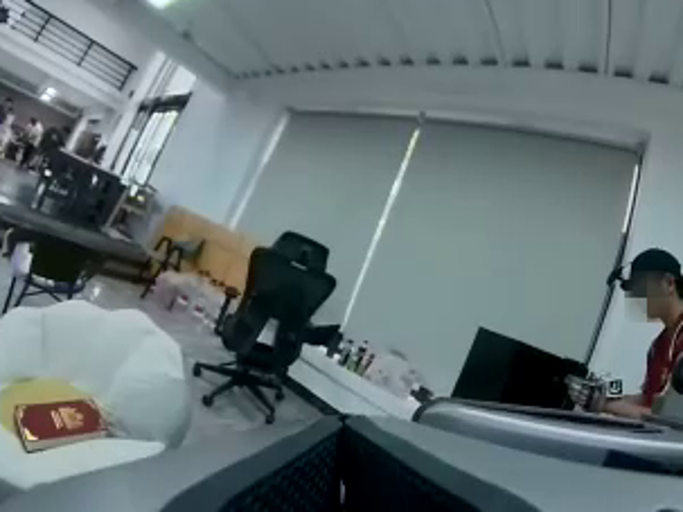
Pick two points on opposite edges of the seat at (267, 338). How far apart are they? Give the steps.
True size ≈ 51.5 cm
Opposite edges: (223, 318), (299, 353)
Size in pixels = √((299 - 223)² + (353 - 318)²) = 84 px
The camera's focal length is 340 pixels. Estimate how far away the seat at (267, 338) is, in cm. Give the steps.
Depth = focal length · true size / size in pixels = 340 · 51.5 / 84 = 208.5 cm
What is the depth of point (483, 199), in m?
2.507
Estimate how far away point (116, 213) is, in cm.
410.2
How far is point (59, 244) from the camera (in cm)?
143.0
